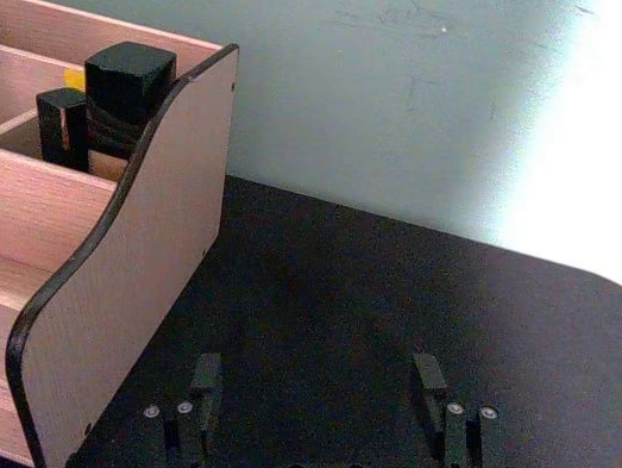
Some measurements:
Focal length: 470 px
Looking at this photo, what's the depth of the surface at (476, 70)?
Estimated at 35 cm.

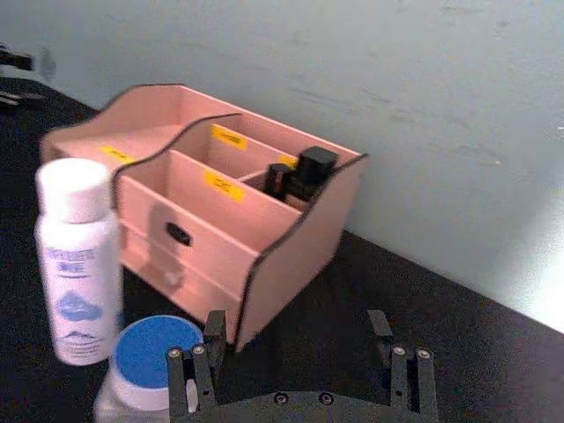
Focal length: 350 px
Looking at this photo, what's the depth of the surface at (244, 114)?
Estimated at 42 cm.

